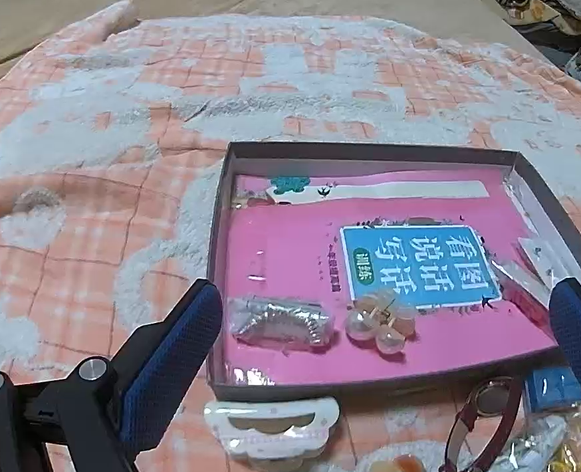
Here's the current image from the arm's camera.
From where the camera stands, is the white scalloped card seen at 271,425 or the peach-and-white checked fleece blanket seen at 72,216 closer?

I'd say the white scalloped card.

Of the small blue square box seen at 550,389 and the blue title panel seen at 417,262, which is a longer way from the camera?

My answer is the blue title panel.

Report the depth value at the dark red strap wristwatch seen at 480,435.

It's about 23 cm away.

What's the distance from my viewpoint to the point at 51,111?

45 cm from the camera.

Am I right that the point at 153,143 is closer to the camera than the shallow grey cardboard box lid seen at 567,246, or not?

No

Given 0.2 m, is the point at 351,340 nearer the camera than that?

No

